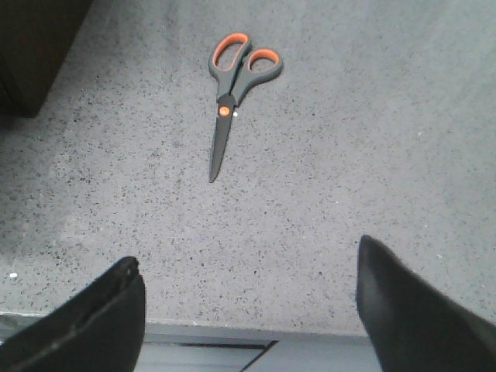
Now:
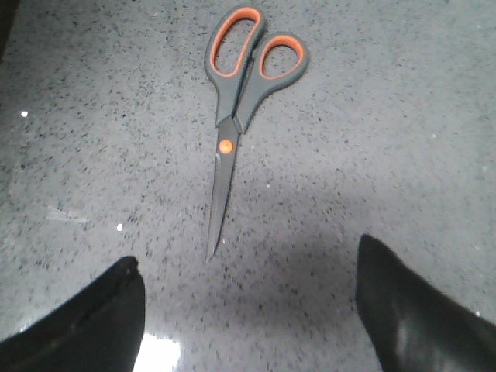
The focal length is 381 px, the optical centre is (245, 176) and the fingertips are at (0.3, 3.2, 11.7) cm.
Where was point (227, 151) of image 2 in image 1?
[225, 114]
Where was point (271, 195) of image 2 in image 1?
[259, 145]
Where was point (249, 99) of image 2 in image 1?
[241, 84]
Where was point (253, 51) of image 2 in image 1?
[243, 58]
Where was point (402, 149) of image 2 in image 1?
[355, 120]
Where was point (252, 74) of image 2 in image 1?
[242, 71]
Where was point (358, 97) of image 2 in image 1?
[320, 89]
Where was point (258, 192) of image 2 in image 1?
[249, 142]
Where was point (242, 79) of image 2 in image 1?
[235, 74]
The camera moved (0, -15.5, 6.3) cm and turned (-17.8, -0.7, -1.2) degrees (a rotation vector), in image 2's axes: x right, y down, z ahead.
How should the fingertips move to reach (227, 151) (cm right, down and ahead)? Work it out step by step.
Match in image 1: (225, 114)
Lens distortion: small
With the camera's turn undone = (225, 114) rotated by (17.8, 0.7, 1.2) degrees = (231, -19)
Shift in y = -19 - 151 = -170 px
Pixels from centre = -19 - 176 = -195 px
Depth = (focal length * move down - pixels from centre * move ahead) / shift = (381 * (-15.5) - (-195) * 6.3) / (-170) = (-5905.5 - (-1228.5)) / (-170) = -4677 / (-170) = 27.5 cm
Right of the camera = (x - centre x) * depth / focal length = (227 - 245) * 27.5 / 381 = -1.3 cm
Down from the camera = (y - centre y) * depth / focal length = (151 - 176) * 27.5 / 381 = -1.8 cm
From the fingertips = (right, down, depth) - fingertips = (-1.3, -1.8, 27.5) - (0.3, 3.2, 11.7) = (-1.6, -5.0, 15.8) cm
Would the fingertips close on that exact spot? no
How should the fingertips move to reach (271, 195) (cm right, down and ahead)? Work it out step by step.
Match in image 1: (259, 145)
Lens distortion: small
With the camera's turn undone = (259, 145) rotated by (17.8, 0.7, 1.2) degrees = (267, 19)
Shift in y = 19 - 195 = -176 px
Pixels from centre = 19 - 176 = -157 px
Depth = (focal length * move down - pixels from centre * move ahead) / shift = (381 * (-15.5) - (-157) * 6.3) / (-176) = (-5905.5 - (-989.1)) / (-176) = -4916.4 / (-176) = 27.9 cm
Right of the camera = (x - centre x) * depth / focal length = (271 - 245) * 27.9 / 381 = 1.9 cm
Down from the camera = (y - centre y) * depth / focal length = (195 - 176) * 27.9 / 381 = 1.4 cm
From the fingertips = (right, down, depth) - fingertips = (1.9, 1.4, 27.9) - (0.3, 3.2, 11.7) = (1.6, -1.8, 16.2) cm
Would the fingertips close on that exact spot? no
